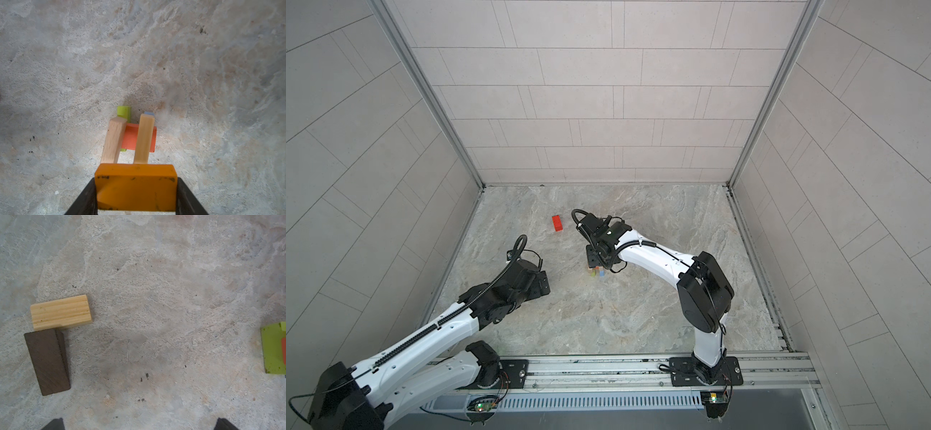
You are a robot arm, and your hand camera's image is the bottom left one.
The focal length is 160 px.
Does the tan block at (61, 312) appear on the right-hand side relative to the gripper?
No
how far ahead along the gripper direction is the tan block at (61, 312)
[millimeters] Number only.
108
